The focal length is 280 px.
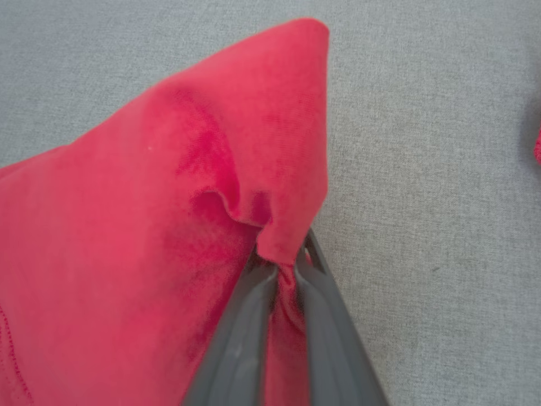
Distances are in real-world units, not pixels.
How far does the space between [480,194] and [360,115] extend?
87 millimetres

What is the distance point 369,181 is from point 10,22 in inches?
13.44

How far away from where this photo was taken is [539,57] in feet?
0.594

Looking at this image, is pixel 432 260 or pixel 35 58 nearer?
pixel 432 260

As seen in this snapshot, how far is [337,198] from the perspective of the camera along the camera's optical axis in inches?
6.43

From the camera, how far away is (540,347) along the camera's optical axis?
4.93 inches

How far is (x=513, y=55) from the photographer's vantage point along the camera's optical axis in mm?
184

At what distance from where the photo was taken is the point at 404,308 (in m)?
0.140

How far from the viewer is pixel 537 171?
0.153 m

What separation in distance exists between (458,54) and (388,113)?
0.238 feet

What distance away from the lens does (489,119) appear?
16.8 centimetres

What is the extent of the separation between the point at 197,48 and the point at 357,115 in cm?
12.8

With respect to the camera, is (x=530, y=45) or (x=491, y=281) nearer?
(x=491, y=281)

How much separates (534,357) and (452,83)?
172 millimetres

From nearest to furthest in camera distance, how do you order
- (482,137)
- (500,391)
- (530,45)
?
(500,391) → (482,137) → (530,45)

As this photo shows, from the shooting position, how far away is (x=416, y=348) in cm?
13.4

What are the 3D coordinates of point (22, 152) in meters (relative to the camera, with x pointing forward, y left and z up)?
(0.207, 0.173, 0.035)

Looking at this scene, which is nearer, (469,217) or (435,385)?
(435,385)

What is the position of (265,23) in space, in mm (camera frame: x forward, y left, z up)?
(219, 3, 135)

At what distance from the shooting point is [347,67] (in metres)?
0.194

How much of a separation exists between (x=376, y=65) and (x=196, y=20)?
0.144 m

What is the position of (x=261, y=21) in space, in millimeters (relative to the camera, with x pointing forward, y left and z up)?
(221, 6, 137)

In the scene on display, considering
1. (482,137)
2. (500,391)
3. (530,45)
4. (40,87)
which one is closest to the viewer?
(500,391)
